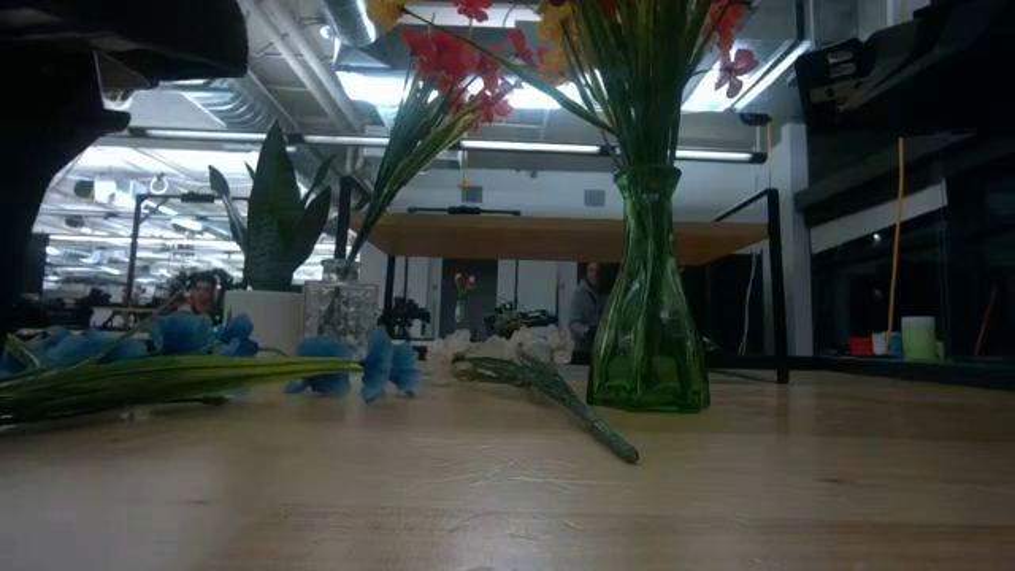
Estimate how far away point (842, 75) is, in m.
0.330
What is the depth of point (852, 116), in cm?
24.5
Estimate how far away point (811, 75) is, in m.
0.340
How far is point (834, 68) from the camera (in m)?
0.333
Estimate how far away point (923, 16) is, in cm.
28.1
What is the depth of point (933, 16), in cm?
27.7
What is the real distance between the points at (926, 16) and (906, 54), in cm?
4.4
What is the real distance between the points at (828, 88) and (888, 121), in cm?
10.7
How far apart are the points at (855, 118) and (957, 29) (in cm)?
6.4
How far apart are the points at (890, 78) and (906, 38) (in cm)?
3.1
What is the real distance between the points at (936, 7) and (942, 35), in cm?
2.1
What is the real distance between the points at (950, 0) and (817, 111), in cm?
8.5
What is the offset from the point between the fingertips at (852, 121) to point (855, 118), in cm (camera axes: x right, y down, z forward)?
-0.1, 0.0, -0.3
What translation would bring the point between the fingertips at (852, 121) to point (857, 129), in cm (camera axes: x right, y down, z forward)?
0.1, 0.4, -0.2
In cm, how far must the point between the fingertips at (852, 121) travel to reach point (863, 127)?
0.6
